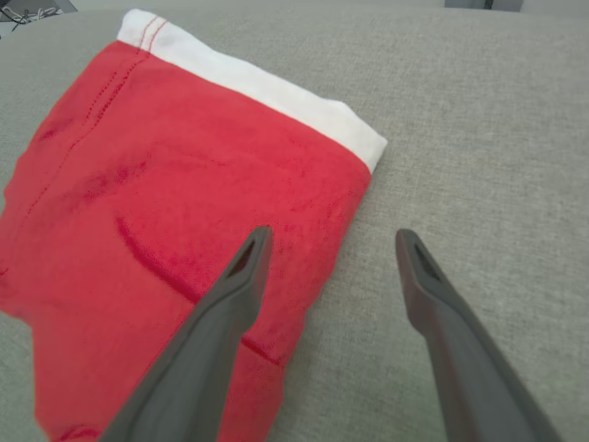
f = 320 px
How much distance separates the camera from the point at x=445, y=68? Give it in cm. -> 18.8cm or so.
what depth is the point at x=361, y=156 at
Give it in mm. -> Somewhere near 145mm.
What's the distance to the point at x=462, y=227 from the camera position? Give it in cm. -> Looks like 13.6cm.
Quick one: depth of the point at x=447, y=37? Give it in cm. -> It's roughly 20.7cm from the lens.
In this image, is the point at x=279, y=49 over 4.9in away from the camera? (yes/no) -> yes
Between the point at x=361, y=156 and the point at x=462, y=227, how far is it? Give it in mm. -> Just about 58mm.
